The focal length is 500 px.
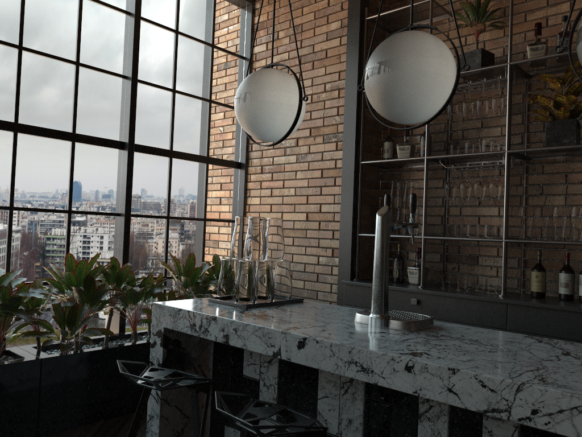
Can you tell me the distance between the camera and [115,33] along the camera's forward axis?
12.7ft

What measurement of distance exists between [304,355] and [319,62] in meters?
3.13

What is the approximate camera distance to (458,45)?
3.87m

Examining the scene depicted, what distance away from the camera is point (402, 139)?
4.16m

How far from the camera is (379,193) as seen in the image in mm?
4265

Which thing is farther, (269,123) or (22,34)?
(22,34)

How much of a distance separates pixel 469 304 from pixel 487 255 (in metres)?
0.58

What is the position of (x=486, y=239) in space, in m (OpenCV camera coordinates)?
(1.28, 0.14, 3.29)

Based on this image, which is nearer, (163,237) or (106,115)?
(106,115)

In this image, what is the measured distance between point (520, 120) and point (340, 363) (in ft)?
8.24

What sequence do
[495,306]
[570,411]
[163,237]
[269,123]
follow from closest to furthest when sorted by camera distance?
[570,411]
[269,123]
[495,306]
[163,237]

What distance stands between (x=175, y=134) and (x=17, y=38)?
1350 millimetres

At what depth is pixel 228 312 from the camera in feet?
7.08

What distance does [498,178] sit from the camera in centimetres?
363

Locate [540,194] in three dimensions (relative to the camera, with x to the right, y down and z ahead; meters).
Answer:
(1.70, -0.16, 3.44)

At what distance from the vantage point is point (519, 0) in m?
3.59

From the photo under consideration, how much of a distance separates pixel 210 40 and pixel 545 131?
2.89 meters

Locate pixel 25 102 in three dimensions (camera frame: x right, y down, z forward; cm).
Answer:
(-179, -78, 340)

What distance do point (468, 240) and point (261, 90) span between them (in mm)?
1892

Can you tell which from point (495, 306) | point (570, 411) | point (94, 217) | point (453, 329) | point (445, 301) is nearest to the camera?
point (570, 411)

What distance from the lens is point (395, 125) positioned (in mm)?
4216

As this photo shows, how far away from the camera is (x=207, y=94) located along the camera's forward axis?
14.9 ft

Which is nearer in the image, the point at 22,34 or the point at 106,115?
the point at 22,34
